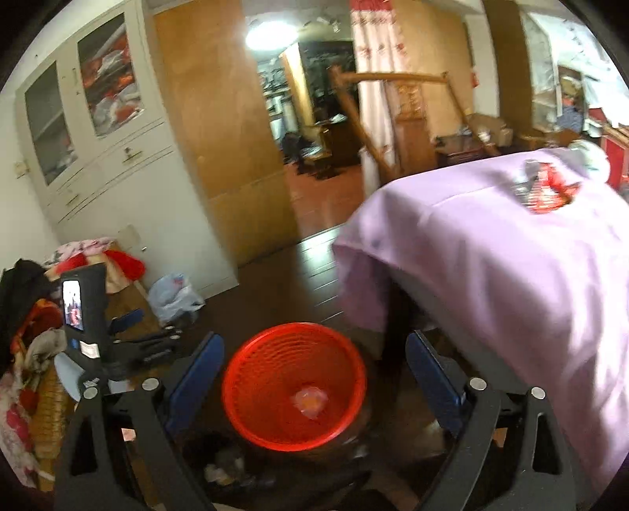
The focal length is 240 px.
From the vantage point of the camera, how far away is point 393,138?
760 millimetres

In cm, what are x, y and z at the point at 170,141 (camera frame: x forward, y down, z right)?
(80.6, -54.9, -62.9)

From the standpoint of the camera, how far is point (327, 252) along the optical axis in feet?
5.03

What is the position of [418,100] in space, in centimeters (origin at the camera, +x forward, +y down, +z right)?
(67.8, -62.2, 37.9)

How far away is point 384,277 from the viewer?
1.359 feet

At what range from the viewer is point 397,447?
0.55 metres

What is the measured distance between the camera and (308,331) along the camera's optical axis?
15.65 inches

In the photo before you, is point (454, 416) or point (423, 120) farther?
point (423, 120)

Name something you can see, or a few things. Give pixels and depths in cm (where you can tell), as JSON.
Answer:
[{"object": "plastic bag", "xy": [173, 295], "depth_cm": 111.5}, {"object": "red wrapper", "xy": [547, 189]}, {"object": "worktop", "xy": [511, 275], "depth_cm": 15.2}, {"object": "red mesh basket", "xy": [244, 354]}, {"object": "clear container", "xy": [309, 400]}]

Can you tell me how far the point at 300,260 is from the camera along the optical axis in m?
1.52

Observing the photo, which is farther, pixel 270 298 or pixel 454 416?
pixel 270 298

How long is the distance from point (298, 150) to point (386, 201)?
3.45 metres

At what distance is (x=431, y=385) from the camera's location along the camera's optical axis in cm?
8.1

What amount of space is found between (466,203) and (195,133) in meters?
1.44

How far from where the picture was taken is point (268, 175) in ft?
4.82

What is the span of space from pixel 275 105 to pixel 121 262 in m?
3.98

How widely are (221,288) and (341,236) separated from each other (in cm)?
118.8

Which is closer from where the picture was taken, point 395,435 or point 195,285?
point 395,435
